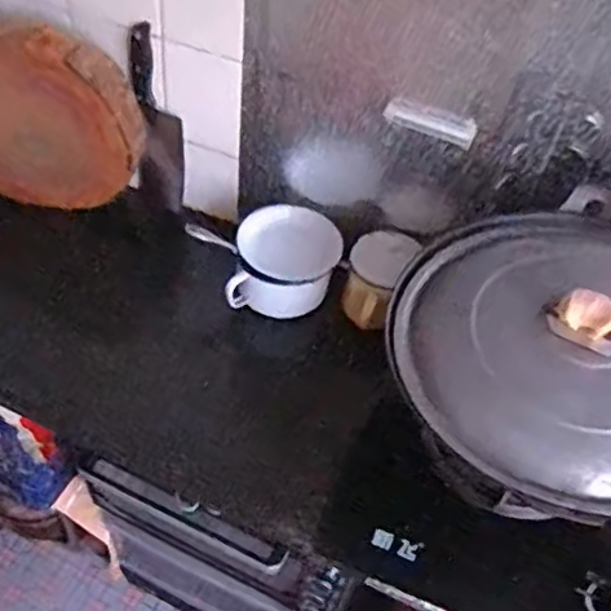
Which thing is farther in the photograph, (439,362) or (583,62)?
(583,62)

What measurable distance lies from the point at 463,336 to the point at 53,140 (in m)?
0.70

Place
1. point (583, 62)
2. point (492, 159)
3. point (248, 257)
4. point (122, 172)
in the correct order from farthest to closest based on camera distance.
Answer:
point (122, 172) > point (248, 257) > point (492, 159) > point (583, 62)

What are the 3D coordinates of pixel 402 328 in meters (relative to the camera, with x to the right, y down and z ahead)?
(0.095, 0.026, 0.757)

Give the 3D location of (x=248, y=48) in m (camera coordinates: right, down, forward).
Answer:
(-0.076, -0.318, 0.969)

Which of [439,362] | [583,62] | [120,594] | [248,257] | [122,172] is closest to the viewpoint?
[439,362]

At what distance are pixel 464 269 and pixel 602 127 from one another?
0.21 m

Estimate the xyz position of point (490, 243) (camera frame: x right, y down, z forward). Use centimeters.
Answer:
(19.2, -6.1, 82.2)

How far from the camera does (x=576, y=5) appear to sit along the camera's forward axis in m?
0.79

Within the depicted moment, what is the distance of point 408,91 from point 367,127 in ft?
0.24

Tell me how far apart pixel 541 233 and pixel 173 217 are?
0.58 metres

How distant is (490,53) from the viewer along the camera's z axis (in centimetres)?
84.7

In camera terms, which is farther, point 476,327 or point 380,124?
point 380,124

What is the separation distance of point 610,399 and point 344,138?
49.5 cm

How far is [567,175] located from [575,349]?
0.26 meters

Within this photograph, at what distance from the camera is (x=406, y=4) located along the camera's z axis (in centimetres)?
86.4

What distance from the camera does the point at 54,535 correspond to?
1.47 metres

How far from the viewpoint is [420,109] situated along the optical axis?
925 millimetres

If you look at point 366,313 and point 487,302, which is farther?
point 366,313

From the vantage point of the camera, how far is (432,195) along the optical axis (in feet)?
3.28

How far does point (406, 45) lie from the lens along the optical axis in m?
0.89

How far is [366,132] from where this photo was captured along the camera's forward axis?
3.223 feet

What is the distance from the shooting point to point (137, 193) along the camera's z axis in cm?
116.3
